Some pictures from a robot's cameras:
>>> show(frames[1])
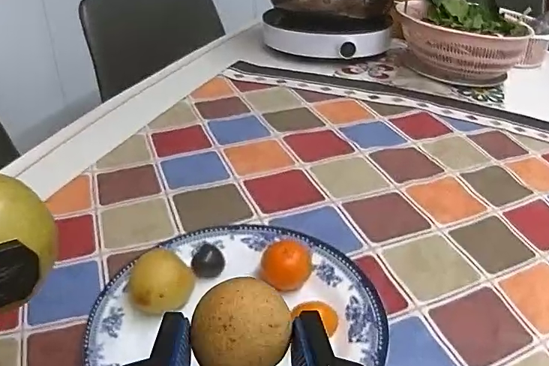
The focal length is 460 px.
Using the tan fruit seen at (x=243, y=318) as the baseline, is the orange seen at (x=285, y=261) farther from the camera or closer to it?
Farther
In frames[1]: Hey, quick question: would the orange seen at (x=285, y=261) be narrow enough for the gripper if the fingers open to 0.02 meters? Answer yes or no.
No
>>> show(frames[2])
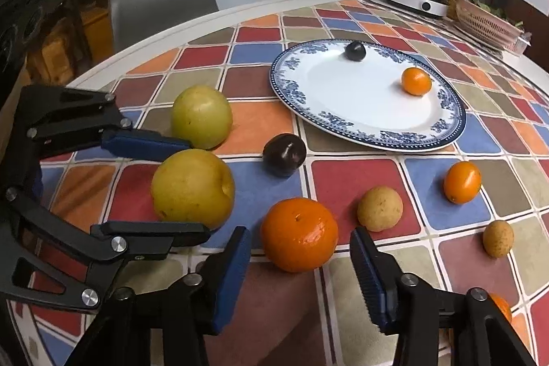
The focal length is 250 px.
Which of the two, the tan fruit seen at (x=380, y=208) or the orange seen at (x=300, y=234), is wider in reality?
The orange
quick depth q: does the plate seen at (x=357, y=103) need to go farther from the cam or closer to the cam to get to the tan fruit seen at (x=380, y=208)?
Closer
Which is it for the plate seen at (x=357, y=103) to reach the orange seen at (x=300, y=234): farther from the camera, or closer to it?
Closer
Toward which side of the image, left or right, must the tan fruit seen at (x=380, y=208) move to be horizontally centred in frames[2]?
Left
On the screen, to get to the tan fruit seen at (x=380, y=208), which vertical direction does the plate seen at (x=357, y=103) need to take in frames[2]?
Down
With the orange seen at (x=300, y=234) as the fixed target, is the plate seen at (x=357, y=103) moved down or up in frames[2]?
Down
